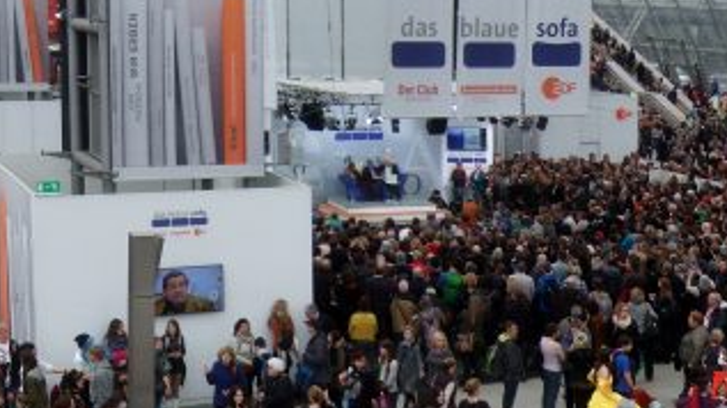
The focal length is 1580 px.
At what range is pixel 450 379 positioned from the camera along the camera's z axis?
14624 millimetres

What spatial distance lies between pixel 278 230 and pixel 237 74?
1799 millimetres

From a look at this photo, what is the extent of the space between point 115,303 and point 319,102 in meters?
17.8

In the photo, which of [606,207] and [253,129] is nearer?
[253,129]

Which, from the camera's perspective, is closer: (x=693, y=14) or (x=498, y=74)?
(x=498, y=74)

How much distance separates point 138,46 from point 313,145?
1721cm

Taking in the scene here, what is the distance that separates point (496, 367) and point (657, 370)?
11.8ft

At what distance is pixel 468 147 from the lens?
34958mm

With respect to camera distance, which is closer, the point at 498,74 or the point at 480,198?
the point at 498,74

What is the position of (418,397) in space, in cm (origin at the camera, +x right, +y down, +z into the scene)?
(46, 162, 1317)

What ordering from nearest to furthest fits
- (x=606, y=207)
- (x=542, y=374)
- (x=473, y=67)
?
(x=542, y=374), (x=473, y=67), (x=606, y=207)

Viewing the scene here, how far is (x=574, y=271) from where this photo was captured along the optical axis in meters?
19.2

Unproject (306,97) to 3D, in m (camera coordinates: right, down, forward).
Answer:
(-1.26, -2.34, 35.03)

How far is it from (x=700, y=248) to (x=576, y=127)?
18505 mm

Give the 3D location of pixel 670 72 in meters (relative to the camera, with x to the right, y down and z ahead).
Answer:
(11.00, -4.71, 56.88)

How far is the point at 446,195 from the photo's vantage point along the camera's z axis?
114ft

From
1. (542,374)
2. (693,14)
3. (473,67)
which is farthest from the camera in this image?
(693,14)

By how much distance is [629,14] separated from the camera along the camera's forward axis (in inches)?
2336

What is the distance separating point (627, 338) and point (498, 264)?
2.79 meters

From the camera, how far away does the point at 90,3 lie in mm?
17558

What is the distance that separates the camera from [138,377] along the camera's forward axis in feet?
38.8

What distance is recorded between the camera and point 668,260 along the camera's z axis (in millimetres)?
19938

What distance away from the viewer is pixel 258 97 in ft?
58.8
